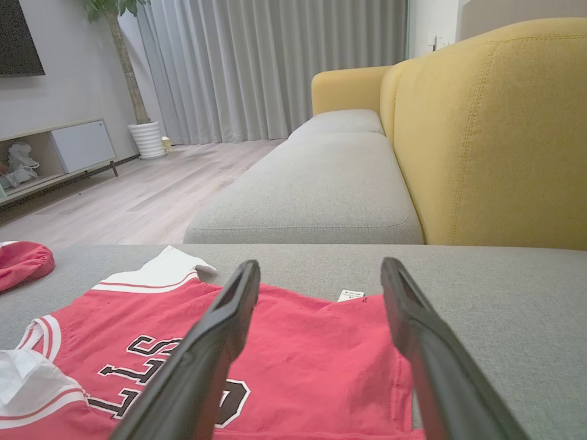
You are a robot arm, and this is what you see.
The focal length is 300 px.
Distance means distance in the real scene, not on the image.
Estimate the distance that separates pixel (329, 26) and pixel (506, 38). about 343.3 cm
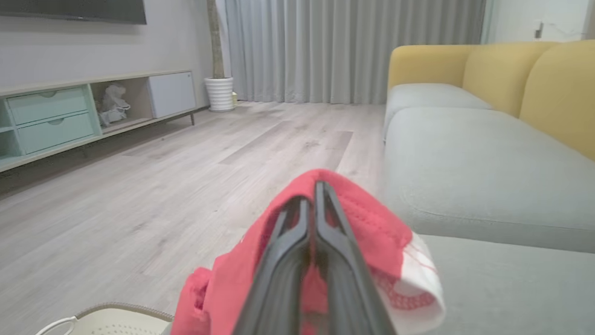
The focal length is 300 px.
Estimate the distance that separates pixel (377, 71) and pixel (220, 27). about 190.8 cm
